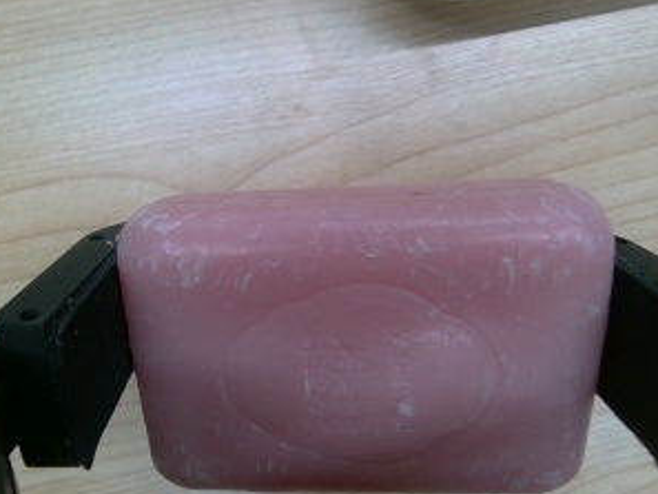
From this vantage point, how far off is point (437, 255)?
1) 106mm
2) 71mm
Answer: 2
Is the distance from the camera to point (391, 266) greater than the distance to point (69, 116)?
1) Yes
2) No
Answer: 2
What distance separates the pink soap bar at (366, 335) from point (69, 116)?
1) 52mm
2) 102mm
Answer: 2
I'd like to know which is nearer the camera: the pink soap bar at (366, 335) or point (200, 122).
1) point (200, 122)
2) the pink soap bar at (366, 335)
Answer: 2
